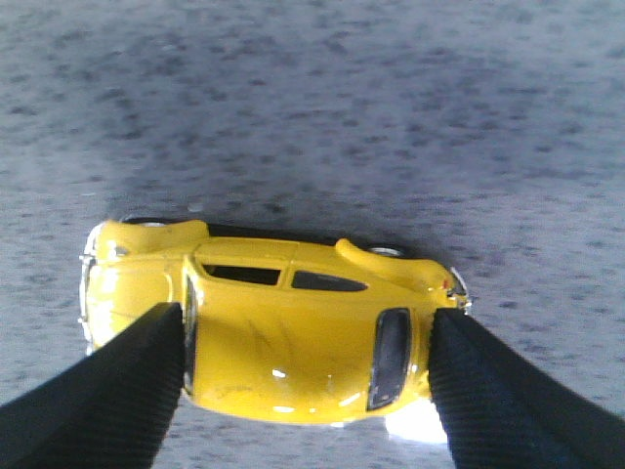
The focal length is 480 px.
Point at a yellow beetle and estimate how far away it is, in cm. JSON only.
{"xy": [309, 332], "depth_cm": 11.2}
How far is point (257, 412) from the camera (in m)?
0.111
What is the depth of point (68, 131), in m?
0.151
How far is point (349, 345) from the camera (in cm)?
11.3
